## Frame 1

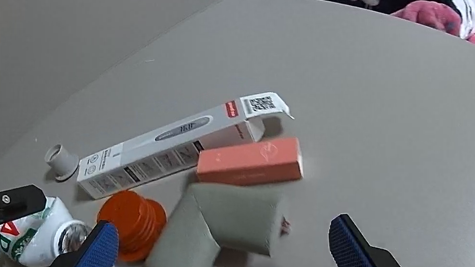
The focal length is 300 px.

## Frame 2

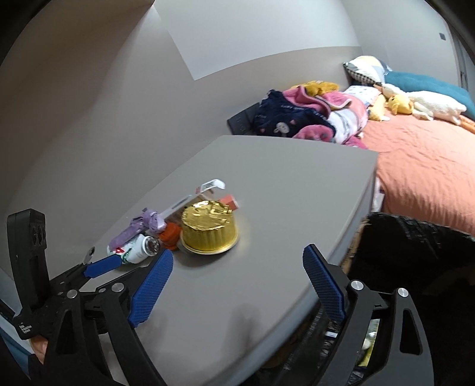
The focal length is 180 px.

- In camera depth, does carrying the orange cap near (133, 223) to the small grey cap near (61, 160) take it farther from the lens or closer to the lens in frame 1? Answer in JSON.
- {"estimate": "farther"}
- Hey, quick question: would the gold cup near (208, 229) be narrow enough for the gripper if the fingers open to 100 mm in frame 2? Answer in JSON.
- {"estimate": true}
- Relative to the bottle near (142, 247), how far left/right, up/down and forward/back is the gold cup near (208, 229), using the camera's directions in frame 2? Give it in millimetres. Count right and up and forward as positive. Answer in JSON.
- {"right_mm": 118, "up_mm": 40, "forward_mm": -47}
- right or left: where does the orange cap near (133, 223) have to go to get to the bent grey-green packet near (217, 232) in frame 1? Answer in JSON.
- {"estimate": "right"}
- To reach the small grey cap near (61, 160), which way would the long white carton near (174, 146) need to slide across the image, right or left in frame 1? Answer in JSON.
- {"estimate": "left"}
